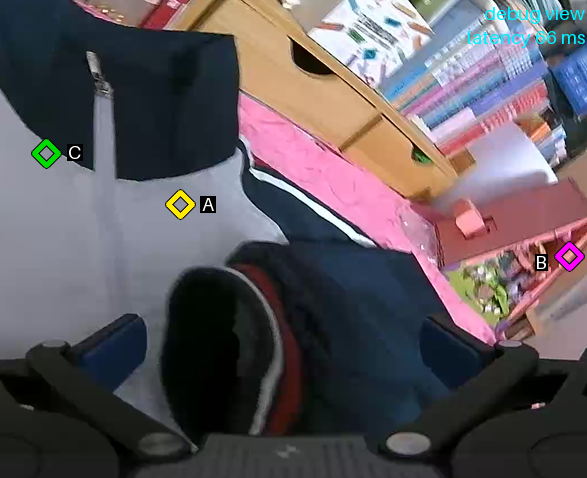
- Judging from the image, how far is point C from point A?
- 78 millimeters
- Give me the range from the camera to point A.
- 221 millimeters
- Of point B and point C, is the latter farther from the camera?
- no
